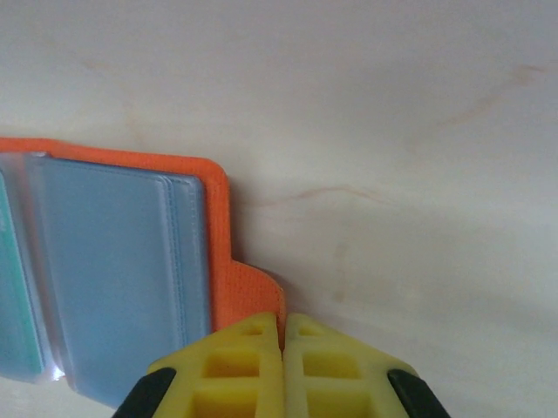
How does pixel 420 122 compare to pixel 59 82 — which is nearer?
pixel 420 122

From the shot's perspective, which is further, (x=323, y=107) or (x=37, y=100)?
(x=37, y=100)

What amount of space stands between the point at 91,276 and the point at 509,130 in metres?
0.13

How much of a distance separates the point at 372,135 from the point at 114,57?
3.16 inches

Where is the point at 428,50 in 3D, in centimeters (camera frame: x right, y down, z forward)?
(3.7, -3.8, 8.2)

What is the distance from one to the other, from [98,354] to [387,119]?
125 millimetres

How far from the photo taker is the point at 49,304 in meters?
0.12

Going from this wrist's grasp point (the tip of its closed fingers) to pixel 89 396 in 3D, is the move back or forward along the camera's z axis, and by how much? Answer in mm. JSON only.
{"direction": "forward", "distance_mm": 37}

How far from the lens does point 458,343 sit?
4.02 inches

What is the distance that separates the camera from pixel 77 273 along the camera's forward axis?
11.5 centimetres

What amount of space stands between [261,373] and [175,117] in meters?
0.08

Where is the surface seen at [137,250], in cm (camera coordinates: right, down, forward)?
(-4.3, 1.3, 10.6)

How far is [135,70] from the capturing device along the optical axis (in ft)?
0.34

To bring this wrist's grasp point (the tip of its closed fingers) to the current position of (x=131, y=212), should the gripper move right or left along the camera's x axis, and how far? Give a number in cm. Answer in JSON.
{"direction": "left", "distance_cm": 4.5}

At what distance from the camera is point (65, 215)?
0.362ft

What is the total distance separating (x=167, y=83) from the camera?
0.10 meters

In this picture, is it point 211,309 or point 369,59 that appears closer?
point 369,59

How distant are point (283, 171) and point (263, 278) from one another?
3.2cm

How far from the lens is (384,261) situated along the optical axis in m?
0.10

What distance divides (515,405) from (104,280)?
135mm

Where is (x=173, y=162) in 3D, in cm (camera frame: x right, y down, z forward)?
(-3.1, -1.4, 10.2)

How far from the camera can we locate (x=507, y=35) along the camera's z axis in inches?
3.04

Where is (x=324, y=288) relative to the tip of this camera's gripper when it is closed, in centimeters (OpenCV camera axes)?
(1.4, -0.9, 1.4)

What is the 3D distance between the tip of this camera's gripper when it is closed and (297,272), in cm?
2.1

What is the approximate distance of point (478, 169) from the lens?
8.7cm
